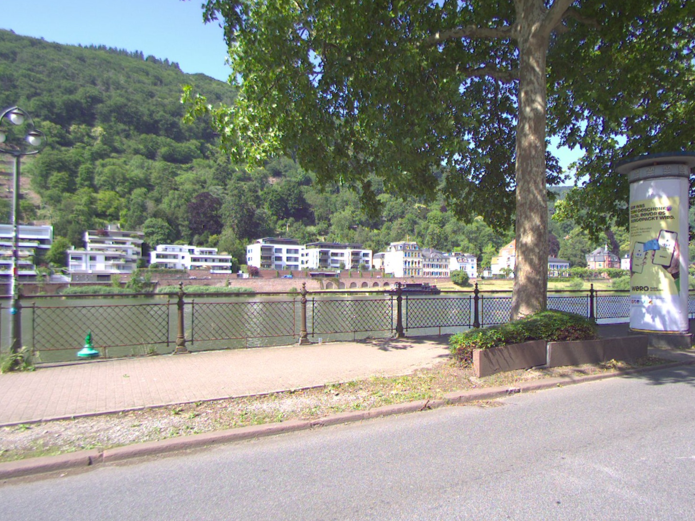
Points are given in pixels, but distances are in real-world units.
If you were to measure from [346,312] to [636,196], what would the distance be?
7346mm

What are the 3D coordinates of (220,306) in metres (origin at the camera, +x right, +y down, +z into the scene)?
(-2.51, 0.87, 9.36)

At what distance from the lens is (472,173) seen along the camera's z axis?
54.5ft

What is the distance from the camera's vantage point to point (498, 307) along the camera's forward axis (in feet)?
42.3

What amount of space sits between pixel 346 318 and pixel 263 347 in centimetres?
214

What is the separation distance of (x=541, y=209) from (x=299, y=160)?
5.04 metres

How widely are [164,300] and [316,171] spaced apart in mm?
3741

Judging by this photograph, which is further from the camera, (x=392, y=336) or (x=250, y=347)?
(x=392, y=336)

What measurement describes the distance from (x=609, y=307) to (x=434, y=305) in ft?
24.2

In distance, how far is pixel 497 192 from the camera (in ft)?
49.7

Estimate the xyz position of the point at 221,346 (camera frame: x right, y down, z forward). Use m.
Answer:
(-2.51, 1.66, 9.44)

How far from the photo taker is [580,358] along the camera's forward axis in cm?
816

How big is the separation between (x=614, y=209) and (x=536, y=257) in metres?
12.5

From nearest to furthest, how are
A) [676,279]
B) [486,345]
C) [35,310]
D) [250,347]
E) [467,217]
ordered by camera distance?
1. [486,345]
2. [35,310]
3. [250,347]
4. [676,279]
5. [467,217]

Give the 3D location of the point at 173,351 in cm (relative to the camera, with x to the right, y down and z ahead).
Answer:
(-324, 163, 884)

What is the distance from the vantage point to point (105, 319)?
27.6 ft

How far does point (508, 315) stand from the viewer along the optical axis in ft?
27.4

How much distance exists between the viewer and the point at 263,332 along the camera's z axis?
9.75 metres

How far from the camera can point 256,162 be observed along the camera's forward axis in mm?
7957

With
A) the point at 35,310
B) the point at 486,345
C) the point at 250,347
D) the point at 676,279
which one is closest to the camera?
the point at 486,345

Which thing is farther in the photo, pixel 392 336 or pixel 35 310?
pixel 392 336

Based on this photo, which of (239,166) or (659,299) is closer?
(239,166)

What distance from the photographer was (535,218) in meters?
8.71
